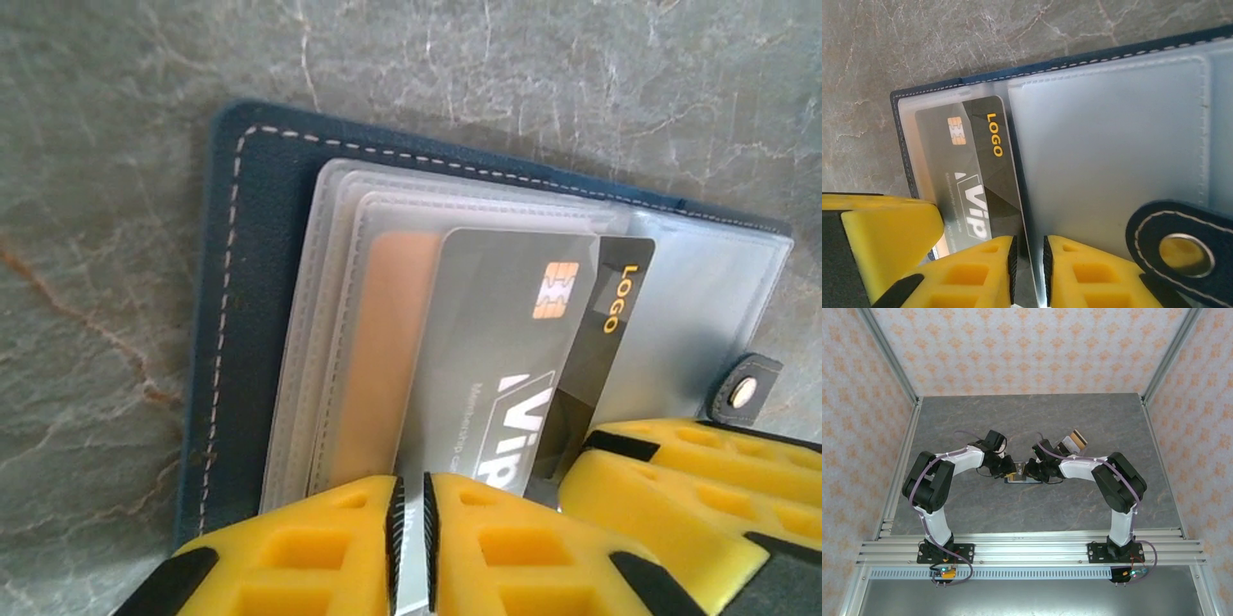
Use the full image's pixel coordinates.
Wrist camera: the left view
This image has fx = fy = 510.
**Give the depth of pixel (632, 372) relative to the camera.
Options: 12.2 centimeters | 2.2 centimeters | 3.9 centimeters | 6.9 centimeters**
12.2 centimeters

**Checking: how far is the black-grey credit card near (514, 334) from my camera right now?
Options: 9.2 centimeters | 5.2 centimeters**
9.2 centimeters

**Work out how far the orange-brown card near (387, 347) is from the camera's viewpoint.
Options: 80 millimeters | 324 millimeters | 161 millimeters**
80 millimeters

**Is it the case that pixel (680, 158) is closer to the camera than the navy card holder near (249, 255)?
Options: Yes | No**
No

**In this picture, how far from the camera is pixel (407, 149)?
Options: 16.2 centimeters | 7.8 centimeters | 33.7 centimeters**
7.8 centimeters

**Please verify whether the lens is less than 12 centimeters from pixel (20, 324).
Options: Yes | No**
Yes

